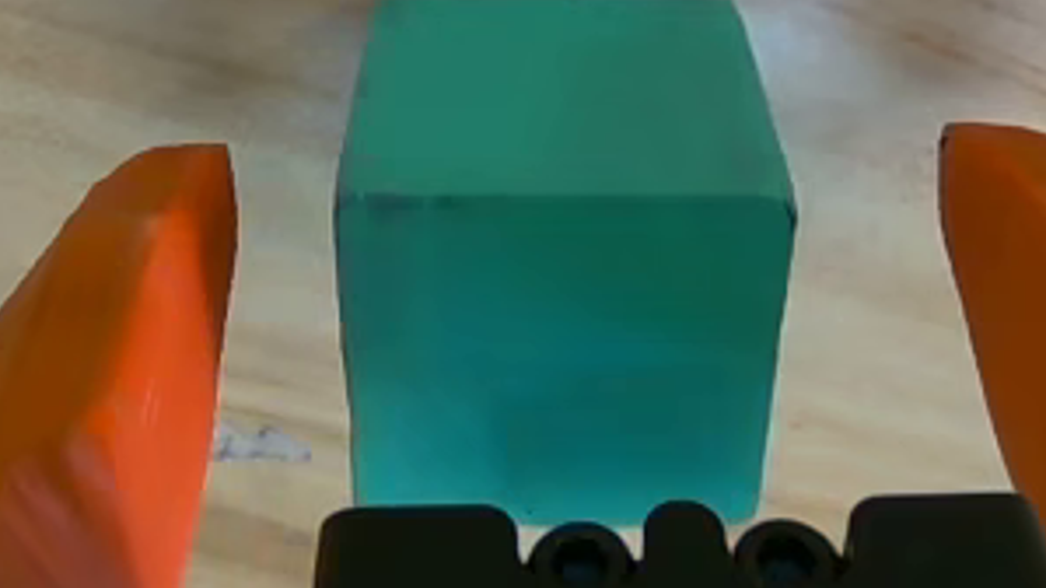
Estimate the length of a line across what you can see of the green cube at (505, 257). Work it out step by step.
Real size ≈ 3.9 cm
Opposite edges: (337, 257), (792, 257)
Size in the image = 792 − 337 = 455 px
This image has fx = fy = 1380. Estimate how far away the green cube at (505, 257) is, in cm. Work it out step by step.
Depth = focal length × real size / size in the image = 1380 × 3.9 / 455 = 11.8 cm
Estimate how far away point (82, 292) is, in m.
0.111
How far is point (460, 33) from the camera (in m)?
0.142
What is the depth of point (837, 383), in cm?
18.1
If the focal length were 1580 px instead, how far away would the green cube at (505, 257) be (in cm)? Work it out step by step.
Depth = focal length × real size / size in the image = 1580 × 3.9 / 455 = 13.5 cm
